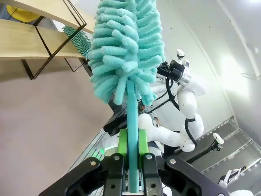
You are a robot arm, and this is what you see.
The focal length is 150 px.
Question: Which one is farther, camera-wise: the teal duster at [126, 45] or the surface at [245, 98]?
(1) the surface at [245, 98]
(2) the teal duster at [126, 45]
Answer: (1) the surface at [245, 98]

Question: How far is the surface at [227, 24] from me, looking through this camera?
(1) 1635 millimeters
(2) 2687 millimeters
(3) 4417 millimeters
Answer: (1) 1635 millimeters

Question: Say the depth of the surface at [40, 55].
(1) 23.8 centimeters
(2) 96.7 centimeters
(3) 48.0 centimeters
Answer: (3) 48.0 centimeters

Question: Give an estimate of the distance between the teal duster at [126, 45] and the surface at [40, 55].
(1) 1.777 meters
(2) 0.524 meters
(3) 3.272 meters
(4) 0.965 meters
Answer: (2) 0.524 meters

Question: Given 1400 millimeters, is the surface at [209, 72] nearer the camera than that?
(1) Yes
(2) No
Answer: (2) No

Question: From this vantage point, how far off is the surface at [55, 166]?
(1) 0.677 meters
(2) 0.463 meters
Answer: (2) 0.463 meters

